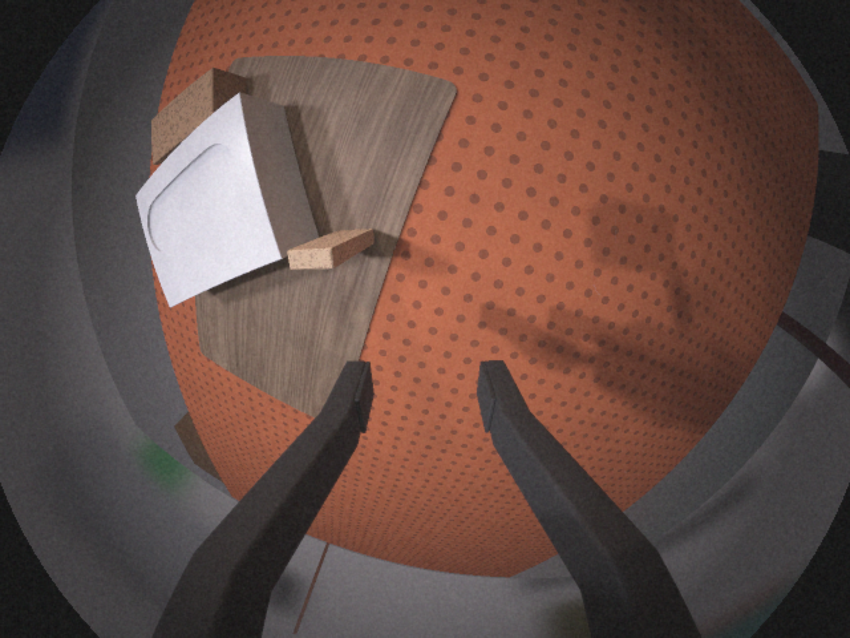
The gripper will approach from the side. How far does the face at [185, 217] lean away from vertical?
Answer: 90°
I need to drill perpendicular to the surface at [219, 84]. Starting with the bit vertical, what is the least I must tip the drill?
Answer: 89°
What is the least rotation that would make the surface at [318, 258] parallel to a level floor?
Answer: 0°
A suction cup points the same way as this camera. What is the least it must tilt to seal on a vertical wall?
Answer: 63°
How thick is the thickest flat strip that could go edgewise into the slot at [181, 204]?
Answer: 54 mm
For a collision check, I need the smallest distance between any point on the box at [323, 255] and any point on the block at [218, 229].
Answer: 18 mm
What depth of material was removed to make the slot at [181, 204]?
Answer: 3 mm
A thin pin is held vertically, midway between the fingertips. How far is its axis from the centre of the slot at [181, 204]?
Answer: 234 mm
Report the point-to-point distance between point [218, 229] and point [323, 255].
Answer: 108 mm
